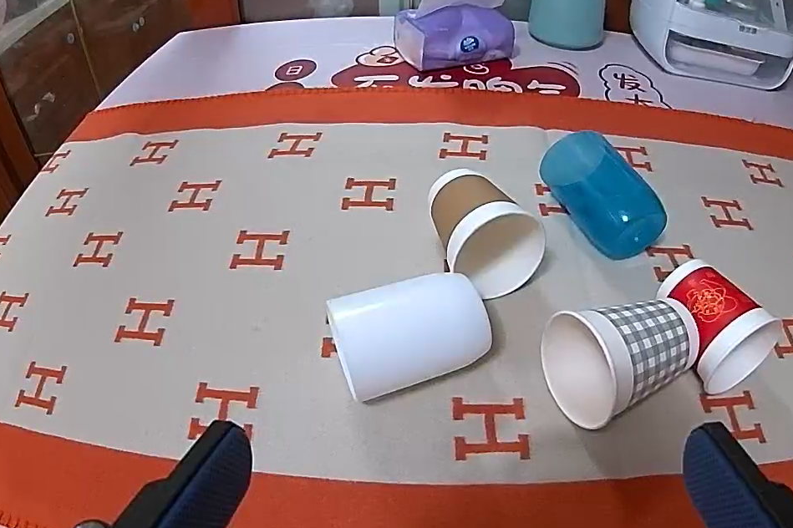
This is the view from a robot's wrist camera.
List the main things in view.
Five cups, a patterned cloth, a tissue pack, a teal container, a white appliance and gripper fingers

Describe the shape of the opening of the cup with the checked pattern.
Round

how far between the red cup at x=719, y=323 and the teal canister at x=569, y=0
0.532 metres

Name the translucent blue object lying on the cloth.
A plastic cup

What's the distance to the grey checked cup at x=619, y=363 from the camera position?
0.271 metres

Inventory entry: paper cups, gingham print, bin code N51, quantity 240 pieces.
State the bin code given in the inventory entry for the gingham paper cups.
The bin code for the gingham paper cups is N51.

